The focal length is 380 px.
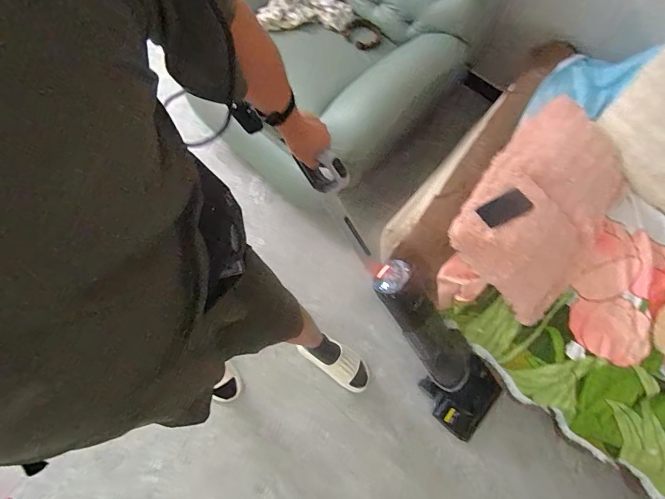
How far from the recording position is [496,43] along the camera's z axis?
161.9cm

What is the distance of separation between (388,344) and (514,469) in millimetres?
612

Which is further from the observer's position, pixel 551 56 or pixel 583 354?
pixel 551 56

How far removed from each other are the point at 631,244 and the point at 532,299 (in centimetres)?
47.3

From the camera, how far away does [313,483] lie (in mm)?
1345

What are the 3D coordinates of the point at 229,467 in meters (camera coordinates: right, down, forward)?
(-0.365, 0.774, 1.337)

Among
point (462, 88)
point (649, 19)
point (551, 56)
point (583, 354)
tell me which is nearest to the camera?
point (583, 354)

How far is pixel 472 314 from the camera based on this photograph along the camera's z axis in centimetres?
120.5

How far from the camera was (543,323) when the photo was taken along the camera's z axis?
119.3 cm

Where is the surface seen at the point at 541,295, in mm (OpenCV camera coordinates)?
(646, 143, 1163)

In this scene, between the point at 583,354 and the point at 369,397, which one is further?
the point at 369,397

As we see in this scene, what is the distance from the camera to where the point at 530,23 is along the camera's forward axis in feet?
4.978

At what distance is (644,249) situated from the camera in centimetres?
130.1

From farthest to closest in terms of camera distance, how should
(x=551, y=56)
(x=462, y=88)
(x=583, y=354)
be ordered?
1. (x=462, y=88)
2. (x=551, y=56)
3. (x=583, y=354)

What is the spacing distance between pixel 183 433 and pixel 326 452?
520 millimetres

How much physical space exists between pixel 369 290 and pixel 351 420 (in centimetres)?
50.3

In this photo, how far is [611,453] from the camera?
1148 mm

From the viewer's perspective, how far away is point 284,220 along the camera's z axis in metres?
1.665

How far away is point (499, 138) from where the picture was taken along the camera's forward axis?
1.321 meters

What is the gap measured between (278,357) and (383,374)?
1.369ft

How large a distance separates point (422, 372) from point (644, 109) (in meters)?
1.172

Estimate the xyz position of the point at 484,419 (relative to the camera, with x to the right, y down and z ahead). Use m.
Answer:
(0.550, 0.613, 1.359)

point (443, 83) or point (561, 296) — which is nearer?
point (561, 296)
